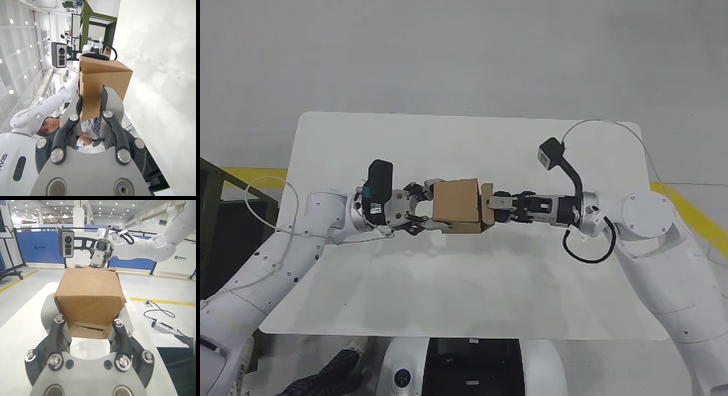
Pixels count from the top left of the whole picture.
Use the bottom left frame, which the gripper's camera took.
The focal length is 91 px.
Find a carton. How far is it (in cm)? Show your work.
Position in the image: (89, 294)
Edge pixels: (57, 299), (124, 305)
Apparent size = √((124 − 57)² + (305 − 299)²) = 67 px
Real size ≈ 6.8 cm
Distance = focal length × real size / apparent size = 91 × 6.8 / 67 = 9.2 cm
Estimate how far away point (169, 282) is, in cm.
233.4
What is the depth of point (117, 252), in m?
0.318
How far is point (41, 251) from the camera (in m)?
2.818
